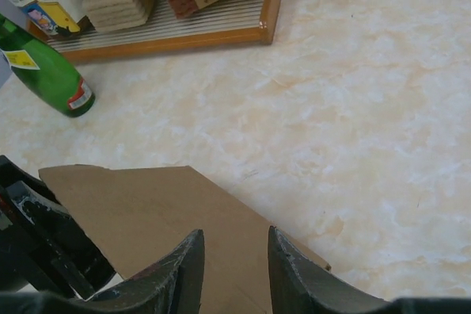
If the green bottle at (47,73) gets towed away from the middle of the image, which side goes first, right or left? Left.
With the least rotation, the arm should get the green bottle at (47,73) off the edge of the image. Should the camera yaw left or right? Right.
